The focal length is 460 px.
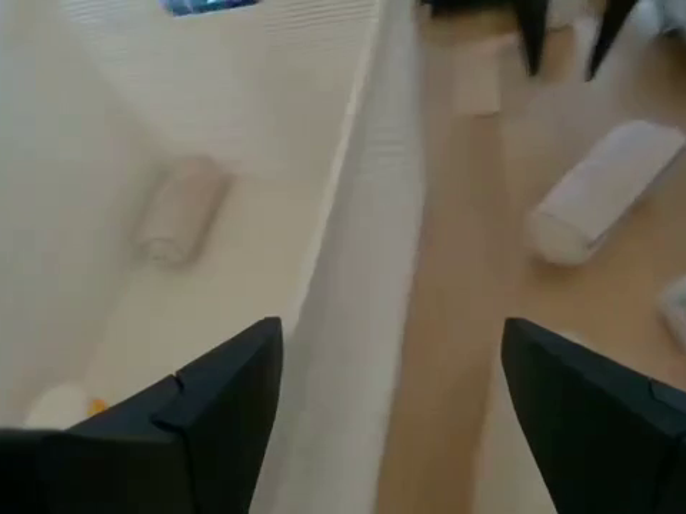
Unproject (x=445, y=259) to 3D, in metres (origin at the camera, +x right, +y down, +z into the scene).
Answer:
(0.077, 0.002, 0.353)

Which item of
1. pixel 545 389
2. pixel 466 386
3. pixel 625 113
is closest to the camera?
pixel 545 389

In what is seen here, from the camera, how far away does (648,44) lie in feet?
1.34

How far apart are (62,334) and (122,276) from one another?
6.6 centimetres

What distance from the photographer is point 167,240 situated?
1.233ft

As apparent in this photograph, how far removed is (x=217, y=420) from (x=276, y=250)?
0.31 m

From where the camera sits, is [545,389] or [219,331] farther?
[219,331]

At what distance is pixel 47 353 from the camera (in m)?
0.33

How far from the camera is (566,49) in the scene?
0.43 meters

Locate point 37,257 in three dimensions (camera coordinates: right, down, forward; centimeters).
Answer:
(-21.8, 0.0, 32.4)

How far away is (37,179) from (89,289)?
91 mm

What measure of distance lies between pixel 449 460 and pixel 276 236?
8.29 inches

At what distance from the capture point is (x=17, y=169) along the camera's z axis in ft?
1.01

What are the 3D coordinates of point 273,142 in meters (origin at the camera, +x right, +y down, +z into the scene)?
(-0.057, -0.094, 0.379)

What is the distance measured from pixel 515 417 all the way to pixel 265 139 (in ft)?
0.91

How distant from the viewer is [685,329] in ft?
0.92

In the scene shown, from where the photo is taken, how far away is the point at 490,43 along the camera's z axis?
0.46 meters

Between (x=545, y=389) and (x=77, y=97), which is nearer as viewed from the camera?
(x=545, y=389)

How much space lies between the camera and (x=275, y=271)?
364 mm

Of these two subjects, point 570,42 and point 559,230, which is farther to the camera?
point 570,42

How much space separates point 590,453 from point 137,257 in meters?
0.39

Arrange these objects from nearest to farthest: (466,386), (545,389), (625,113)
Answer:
(545,389), (466,386), (625,113)

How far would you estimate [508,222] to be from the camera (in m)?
0.36
